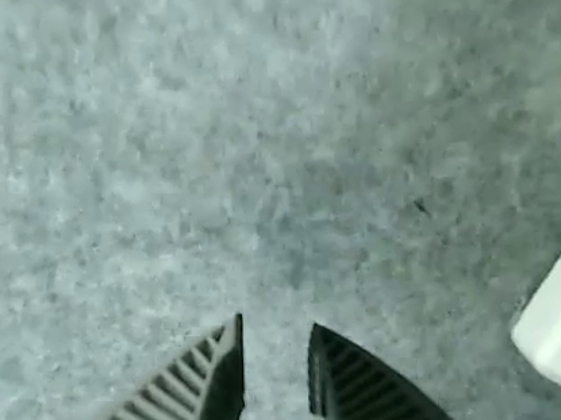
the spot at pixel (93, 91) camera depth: 13 cm
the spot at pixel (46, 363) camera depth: 14 cm
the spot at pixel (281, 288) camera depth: 13 cm
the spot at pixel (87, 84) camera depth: 13 cm
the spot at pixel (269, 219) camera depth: 13 cm
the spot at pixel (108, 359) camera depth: 14 cm
